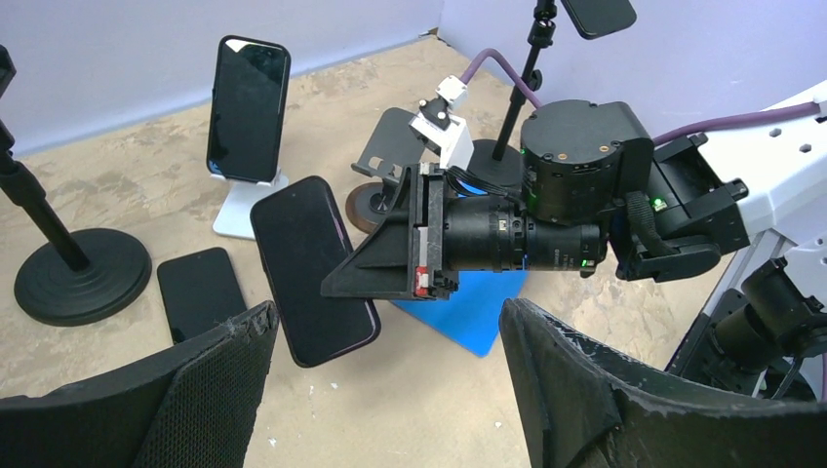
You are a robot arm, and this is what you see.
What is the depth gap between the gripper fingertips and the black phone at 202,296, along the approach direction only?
around 16.3 centimeters
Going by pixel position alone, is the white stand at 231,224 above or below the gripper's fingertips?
above
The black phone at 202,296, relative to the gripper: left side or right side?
left
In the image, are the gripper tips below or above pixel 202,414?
above
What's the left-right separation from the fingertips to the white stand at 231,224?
left: 21.4 centimeters
